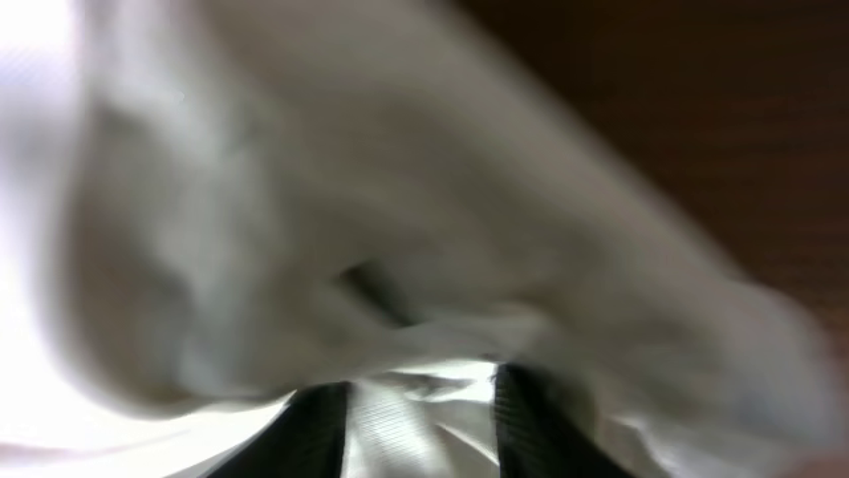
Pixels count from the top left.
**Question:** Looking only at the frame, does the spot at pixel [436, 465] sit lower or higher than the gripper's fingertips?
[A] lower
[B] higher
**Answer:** A

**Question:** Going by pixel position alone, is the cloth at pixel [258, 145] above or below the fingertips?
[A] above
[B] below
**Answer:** A

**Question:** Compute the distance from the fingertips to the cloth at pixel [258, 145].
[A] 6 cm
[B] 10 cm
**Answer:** A

